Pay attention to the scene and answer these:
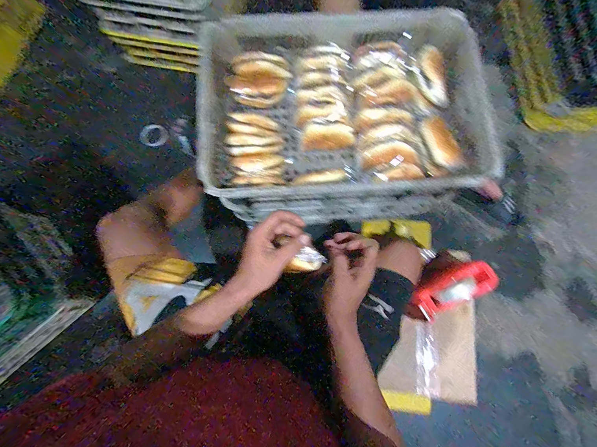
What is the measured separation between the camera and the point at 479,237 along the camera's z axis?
0.960 metres

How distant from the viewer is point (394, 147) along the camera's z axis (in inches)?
23.21

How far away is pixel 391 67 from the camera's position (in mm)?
628

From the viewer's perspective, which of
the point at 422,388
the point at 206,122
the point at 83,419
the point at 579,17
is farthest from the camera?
the point at 579,17

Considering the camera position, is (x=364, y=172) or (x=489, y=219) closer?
(x=364, y=172)

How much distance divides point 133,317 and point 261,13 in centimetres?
70.3

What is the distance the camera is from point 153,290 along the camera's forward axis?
0.497 m

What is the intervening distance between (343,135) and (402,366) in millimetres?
598

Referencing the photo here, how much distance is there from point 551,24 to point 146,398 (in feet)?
4.611

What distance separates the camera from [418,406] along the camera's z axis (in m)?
0.612

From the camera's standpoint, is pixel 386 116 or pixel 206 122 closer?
pixel 206 122

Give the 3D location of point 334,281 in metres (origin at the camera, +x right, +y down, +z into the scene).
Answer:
(0.050, 0.081, 0.355)

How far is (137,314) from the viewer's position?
1.596 feet

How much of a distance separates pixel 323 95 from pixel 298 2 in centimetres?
20.9

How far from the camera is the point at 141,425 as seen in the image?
1.056 ft

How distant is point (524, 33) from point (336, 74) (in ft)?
2.426

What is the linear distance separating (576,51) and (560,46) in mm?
46

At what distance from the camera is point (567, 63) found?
2.689 feet

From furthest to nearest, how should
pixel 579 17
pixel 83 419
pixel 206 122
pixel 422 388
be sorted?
pixel 579 17 > pixel 422 388 > pixel 206 122 > pixel 83 419

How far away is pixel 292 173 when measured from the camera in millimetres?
642

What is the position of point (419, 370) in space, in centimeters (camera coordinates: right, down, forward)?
(29.7, 36.2, 62.1)

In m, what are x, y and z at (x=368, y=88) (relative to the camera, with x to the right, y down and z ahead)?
(0.173, -0.334, 0.625)

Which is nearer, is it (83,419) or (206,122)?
(83,419)
